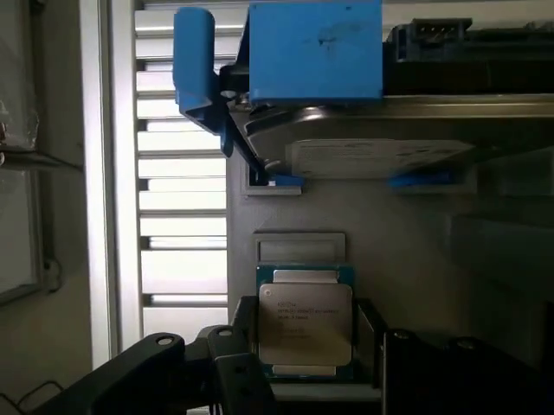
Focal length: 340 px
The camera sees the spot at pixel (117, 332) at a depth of 24 cm.
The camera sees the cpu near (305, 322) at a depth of 14 cm.
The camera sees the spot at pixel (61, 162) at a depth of 47 cm.
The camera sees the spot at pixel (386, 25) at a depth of 22 cm.
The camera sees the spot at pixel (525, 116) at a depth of 7 cm.
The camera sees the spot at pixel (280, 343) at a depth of 14 cm.
